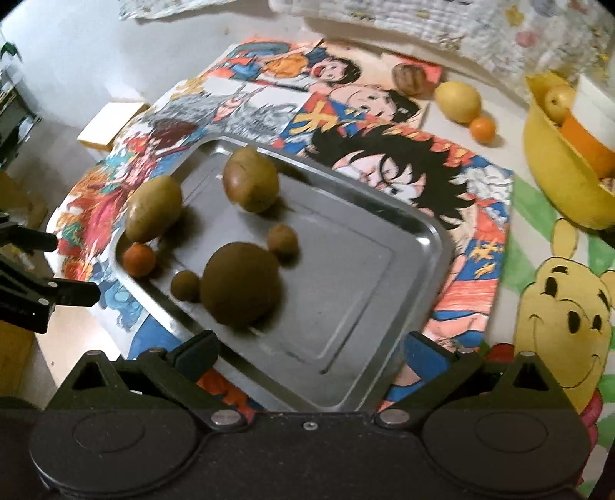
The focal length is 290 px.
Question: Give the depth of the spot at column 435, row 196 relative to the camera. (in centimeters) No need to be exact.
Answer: 26

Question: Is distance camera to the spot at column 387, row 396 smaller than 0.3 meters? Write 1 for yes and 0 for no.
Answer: 1

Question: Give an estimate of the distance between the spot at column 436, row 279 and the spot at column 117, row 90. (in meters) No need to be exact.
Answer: 1.32

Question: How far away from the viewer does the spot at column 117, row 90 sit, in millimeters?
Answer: 827

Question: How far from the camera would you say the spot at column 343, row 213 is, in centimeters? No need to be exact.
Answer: 26

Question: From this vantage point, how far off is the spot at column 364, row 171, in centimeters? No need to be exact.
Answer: 28

